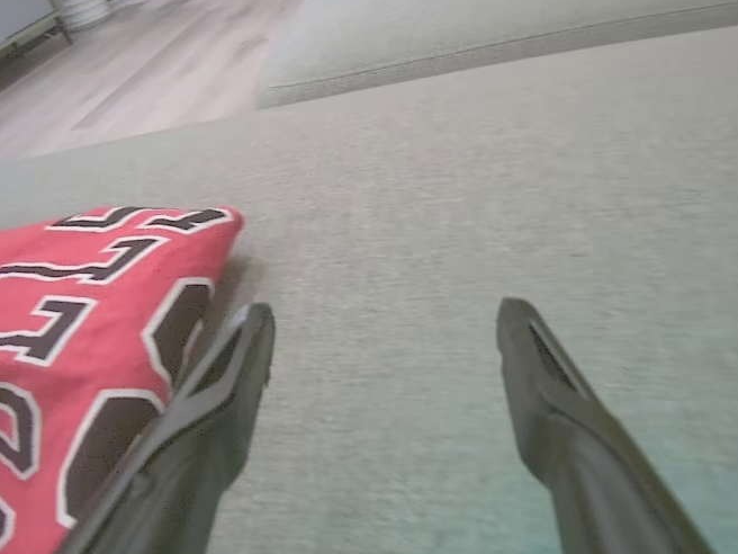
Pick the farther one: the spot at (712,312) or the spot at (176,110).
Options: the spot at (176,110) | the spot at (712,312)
the spot at (176,110)
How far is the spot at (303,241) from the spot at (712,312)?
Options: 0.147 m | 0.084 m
0.147 m
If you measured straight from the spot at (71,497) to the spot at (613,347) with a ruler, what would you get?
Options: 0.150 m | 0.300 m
0.150 m
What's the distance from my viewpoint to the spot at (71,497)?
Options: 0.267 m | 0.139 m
0.139 m
